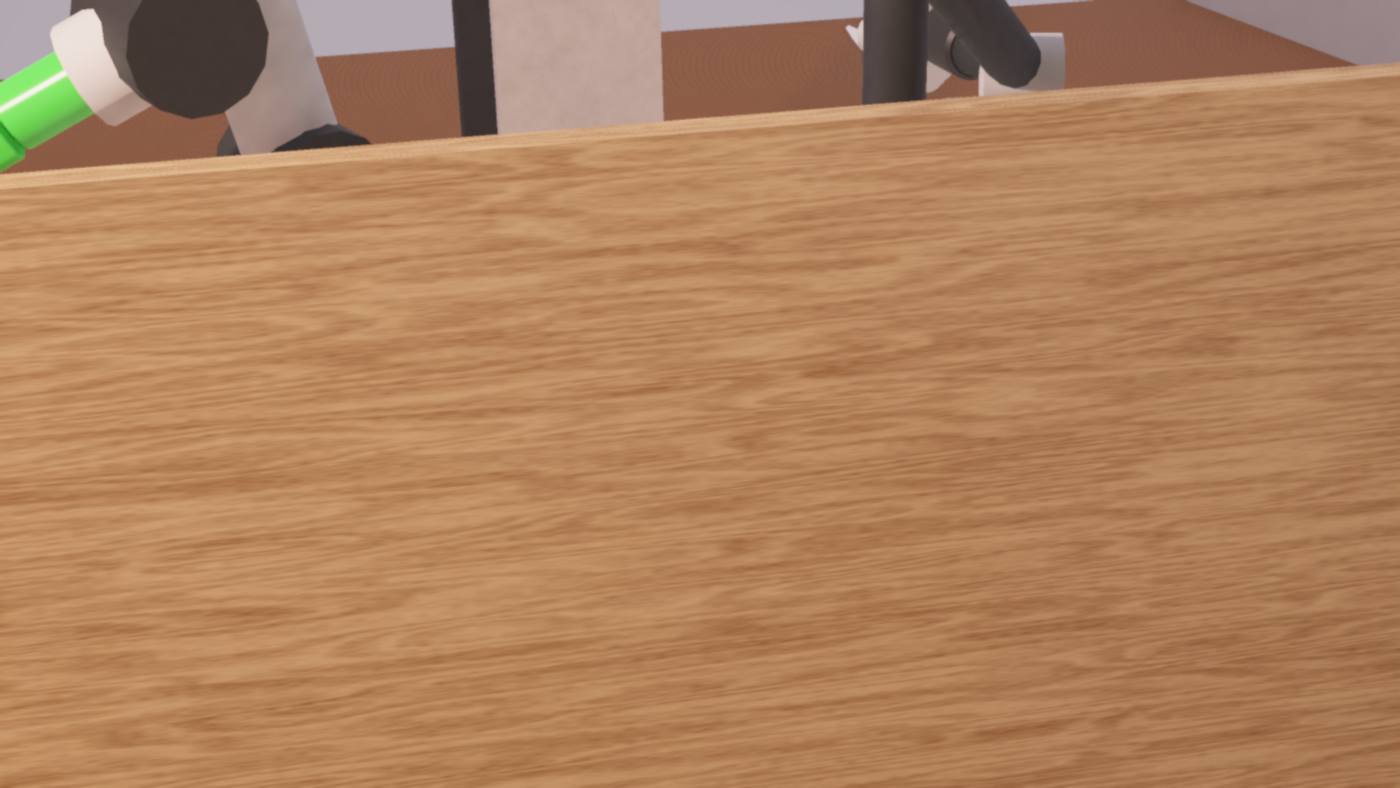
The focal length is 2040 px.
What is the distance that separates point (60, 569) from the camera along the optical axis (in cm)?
92.6

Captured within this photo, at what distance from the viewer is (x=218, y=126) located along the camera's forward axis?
5.309 meters

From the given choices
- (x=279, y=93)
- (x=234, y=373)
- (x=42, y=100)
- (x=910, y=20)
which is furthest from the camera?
(x=279, y=93)

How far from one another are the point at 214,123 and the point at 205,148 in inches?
8.36

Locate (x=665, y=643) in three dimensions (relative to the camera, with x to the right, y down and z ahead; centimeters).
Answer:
(-1.7, 12.3, 100.5)

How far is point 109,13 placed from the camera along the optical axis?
1412 mm

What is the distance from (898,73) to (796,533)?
0.366 meters

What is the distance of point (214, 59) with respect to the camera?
4.686 ft

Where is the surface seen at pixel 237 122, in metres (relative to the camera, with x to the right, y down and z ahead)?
(-0.364, -0.214, 1.606)

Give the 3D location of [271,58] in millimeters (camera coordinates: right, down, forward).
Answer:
(-330, -259, 1571)

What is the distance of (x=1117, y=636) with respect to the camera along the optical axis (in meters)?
1.056

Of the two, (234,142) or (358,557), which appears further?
(234,142)

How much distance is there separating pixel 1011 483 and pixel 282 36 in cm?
80.6

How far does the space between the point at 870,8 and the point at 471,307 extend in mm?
422

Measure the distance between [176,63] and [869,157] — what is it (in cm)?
67.3

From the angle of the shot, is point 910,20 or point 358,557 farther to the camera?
point 910,20

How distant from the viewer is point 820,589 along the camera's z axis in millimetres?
1009

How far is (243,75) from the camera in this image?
1.445 metres

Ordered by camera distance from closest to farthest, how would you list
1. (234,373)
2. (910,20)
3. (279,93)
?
1. (234,373)
2. (910,20)
3. (279,93)

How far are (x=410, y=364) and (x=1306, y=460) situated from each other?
45.5 cm

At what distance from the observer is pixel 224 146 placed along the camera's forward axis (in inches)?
65.52

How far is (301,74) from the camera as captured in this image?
1.592 m

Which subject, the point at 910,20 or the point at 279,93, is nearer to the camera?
the point at 910,20
